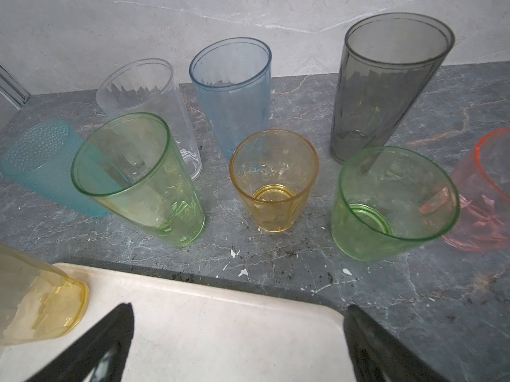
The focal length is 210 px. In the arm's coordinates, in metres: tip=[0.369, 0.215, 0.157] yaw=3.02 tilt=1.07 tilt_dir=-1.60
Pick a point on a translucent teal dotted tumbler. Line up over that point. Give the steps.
Translucent teal dotted tumbler: at (44, 170)
Spot straight below the gripper: (263, 332)
Error right in the image: about -0.213 m
Error up in the image: about 0.130 m
Image right, in the arm's axes = (cos(yaw), sin(yaw)) = (cos(3.02), sin(3.02)) = (-0.993, 0.121)
Image up, in the arm's axes = (-sin(yaw), cos(yaw)) = (-0.121, -0.993)
Move = error right * image right + error up * image up = -0.213 * (-0.993, 0.121) + 0.130 * (-0.121, -0.993) = (0.196, -0.155) m
New position = tip + move = (0.369, 0.215) + (0.196, -0.155) = (0.565, 0.060) m
Distance to move = sqrt(0.196^2 + (-0.155)^2) = 0.250 m
Lined up before moving (within 0.02 m)? 0.250 >= 0.02, so no
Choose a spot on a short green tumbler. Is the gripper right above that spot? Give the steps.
Short green tumbler: at (116, 158)
Spot straight below the gripper: (263, 332)
Error right in the image: about -0.124 m
Error up in the image: about 0.126 m
Image right, in the arm's axes = (cos(yaw), sin(yaw)) = (cos(3.02), sin(3.02)) = (-0.993, 0.121)
Image up, in the arm's axes = (-sin(yaw), cos(yaw)) = (-0.121, -0.993)
Move = error right * image right + error up * image up = -0.124 * (-0.993, 0.121) + 0.126 * (-0.121, -0.993) = (0.108, -0.140) m
New position = tip + move = (0.369, 0.215) + (0.108, -0.140) = (0.477, 0.075) m
Distance to move = sqrt(0.108^2 + (-0.140)^2) = 0.177 m
Lined up (within 0.02 m)? 0.177 >= 0.02, so no
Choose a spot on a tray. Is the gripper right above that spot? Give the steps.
Tray: at (210, 333)
Spot straight below the gripper: (263, 332)
Error right in the image: about -0.054 m
Error up in the image: about -0.001 m
Image right, in the arm's axes = (cos(yaw), sin(yaw)) = (cos(3.02), sin(3.02)) = (-0.993, 0.121)
Image up, in the arm's axes = (-sin(yaw), cos(yaw)) = (-0.121, -0.993)
Move = error right * image right + error up * image up = -0.054 * (-0.993, 0.121) + (-0.001) * (-0.121, -0.993) = (0.054, -0.006) m
New position = tip + move = (0.369, 0.215) + (0.054, -0.006) = (0.423, 0.209) m
Distance to move = sqrt(0.054^2 + (-0.006)^2) = 0.054 m
Lined up (within 0.02 m)? 0.054 >= 0.02, so no
